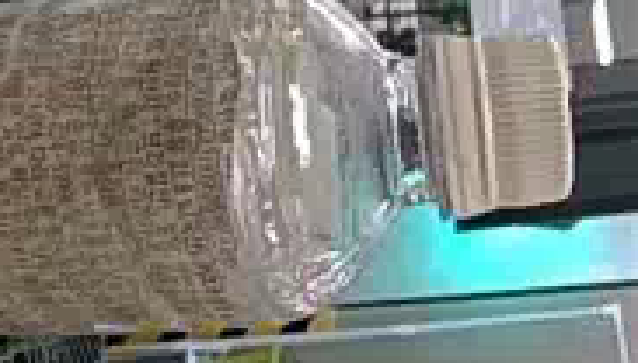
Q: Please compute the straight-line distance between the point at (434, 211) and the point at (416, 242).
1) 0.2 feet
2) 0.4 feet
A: 2) 0.4 feet
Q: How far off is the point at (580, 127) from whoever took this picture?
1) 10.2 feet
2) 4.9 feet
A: 2) 4.9 feet
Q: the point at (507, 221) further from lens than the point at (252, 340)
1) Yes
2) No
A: 2) No
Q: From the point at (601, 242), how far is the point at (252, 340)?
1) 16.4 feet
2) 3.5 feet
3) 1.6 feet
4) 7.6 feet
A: 2) 3.5 feet
